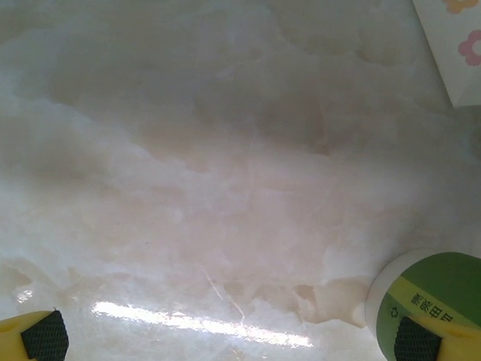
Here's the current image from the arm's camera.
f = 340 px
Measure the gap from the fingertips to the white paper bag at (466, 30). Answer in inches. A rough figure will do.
6in
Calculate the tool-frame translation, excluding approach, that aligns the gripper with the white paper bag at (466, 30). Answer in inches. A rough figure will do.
4in to the right, 3in up
